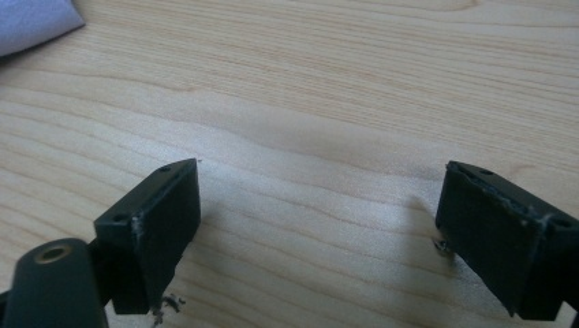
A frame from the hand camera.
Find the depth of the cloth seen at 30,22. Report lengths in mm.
About 134mm.
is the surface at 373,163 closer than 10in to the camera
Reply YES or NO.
YES.
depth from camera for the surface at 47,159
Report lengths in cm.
About 11.3cm.
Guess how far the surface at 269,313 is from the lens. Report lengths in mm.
About 88mm.
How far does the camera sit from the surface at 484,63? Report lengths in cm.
About 13.6cm.
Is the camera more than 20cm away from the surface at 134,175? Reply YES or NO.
NO.
